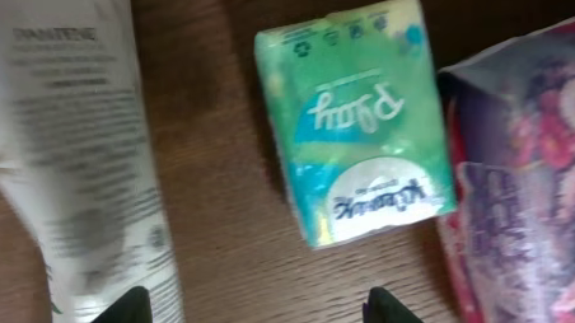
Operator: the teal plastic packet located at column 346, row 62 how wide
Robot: Maybe 5.2 cm.
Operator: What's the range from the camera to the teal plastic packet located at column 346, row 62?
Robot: It's about 12.7 cm away.
